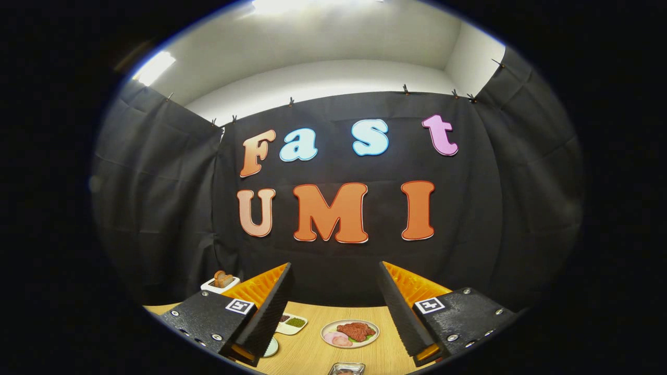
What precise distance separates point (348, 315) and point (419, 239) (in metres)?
0.51

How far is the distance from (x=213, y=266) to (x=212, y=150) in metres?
0.98

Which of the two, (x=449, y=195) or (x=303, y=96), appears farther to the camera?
(x=303, y=96)

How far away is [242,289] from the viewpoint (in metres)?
0.09

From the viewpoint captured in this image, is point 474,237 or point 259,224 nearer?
point 474,237

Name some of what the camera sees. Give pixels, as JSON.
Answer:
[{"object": "shiny metal tray", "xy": [341, 367]}, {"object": "light wooden table", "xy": [312, 354]}]

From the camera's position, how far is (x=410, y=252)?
68.4 centimetres

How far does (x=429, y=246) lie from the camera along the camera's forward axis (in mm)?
669

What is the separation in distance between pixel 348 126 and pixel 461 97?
80.4 centimetres

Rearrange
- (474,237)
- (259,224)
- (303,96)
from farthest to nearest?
(303,96)
(259,224)
(474,237)

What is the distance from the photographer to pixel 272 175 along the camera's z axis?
888mm

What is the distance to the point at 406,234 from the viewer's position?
0.70 metres

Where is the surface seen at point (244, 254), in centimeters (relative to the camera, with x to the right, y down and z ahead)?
(-58.6, 44.0, 89.2)

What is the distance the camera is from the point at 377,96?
32.83 inches

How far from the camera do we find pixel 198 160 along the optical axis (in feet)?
2.94

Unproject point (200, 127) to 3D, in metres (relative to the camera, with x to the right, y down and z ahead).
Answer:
(-1.066, -0.588, 0.899)

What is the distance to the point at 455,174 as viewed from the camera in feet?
2.19

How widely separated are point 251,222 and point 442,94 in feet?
4.81
